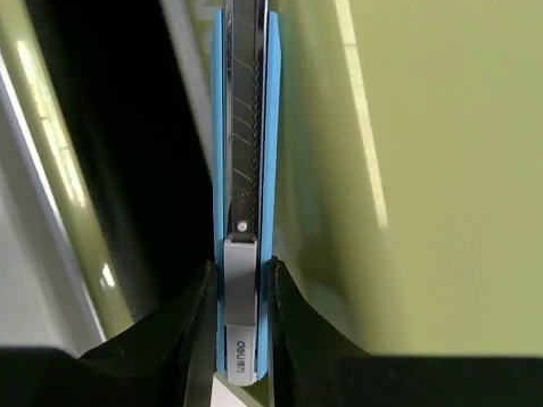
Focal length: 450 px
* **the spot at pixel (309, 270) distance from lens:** 0.145 m
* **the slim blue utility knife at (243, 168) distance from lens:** 0.128 m
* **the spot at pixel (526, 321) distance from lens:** 0.170 m
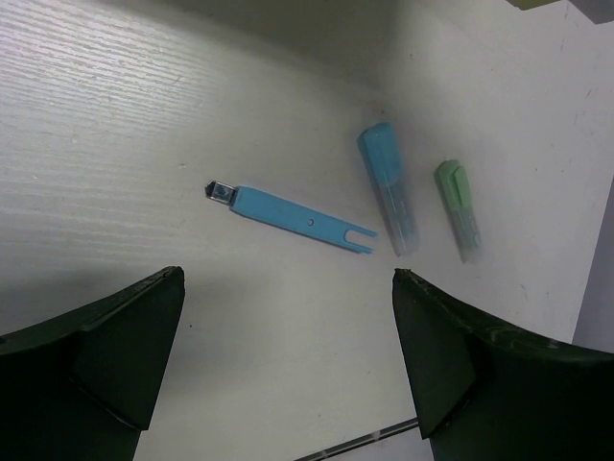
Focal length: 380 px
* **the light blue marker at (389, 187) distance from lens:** 0.295 m
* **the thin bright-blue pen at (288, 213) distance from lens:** 0.252 m
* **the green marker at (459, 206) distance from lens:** 0.354 m
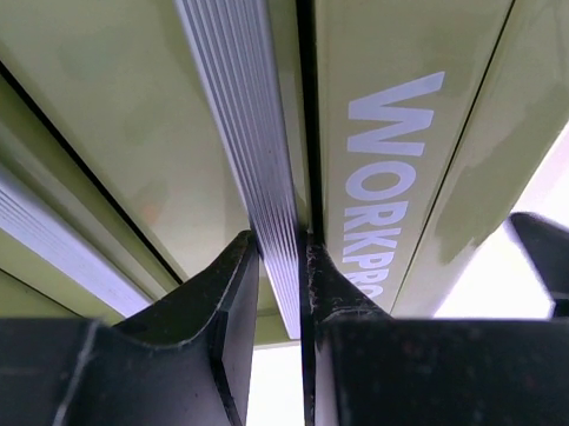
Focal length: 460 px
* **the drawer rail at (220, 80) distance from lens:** 0.088 m
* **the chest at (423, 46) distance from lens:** 0.078 m
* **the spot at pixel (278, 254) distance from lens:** 0.149 m
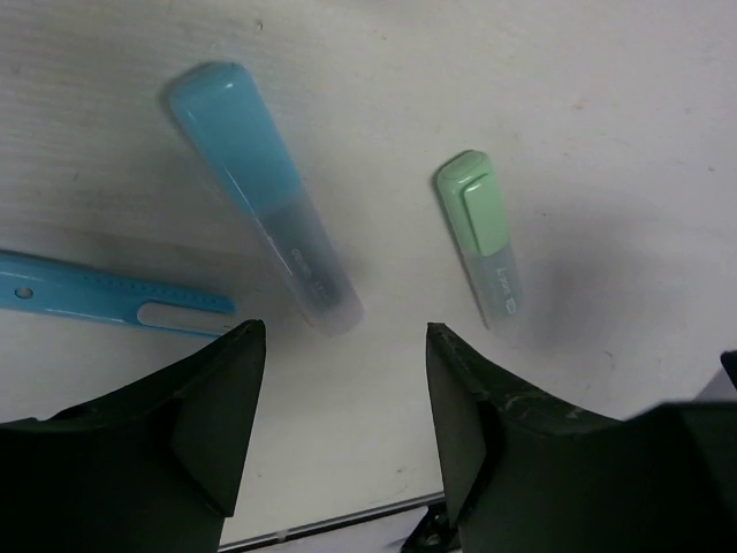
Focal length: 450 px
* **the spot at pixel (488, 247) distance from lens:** 0.201 m
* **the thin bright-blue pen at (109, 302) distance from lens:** 0.151 m
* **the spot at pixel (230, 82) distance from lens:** 0.124 m
